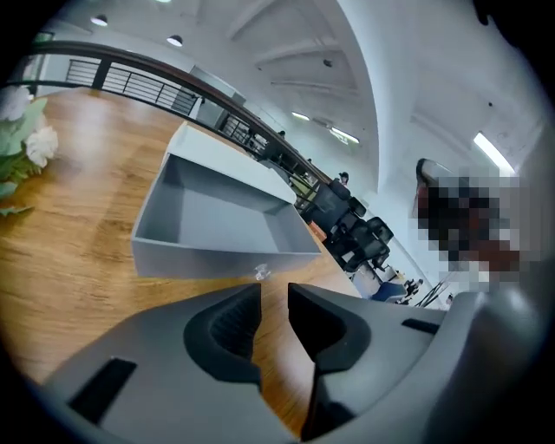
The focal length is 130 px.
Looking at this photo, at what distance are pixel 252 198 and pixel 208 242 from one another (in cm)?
12.9

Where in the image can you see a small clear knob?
[262,272]

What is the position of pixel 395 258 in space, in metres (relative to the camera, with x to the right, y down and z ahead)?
(4.502, 1.437, 3.892)

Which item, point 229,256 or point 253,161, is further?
point 253,161

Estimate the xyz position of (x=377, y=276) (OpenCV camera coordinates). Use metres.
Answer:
(3.827, 2.109, 4.088)

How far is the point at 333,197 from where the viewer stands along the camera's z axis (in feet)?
5.629

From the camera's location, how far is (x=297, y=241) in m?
0.264

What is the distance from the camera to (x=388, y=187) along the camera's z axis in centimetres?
425.4

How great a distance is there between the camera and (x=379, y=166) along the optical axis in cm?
262.9

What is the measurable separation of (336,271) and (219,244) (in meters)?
0.346

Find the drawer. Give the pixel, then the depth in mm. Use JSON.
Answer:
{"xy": [218, 221], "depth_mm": 202}

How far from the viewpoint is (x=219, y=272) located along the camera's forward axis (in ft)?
0.449

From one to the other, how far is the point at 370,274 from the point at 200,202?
5813 mm

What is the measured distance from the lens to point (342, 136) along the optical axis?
4572mm

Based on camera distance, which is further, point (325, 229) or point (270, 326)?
point (325, 229)

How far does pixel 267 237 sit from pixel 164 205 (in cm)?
18.4

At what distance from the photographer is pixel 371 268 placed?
4.339m

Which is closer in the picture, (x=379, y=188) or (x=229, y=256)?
(x=229, y=256)

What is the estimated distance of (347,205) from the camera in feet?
5.802
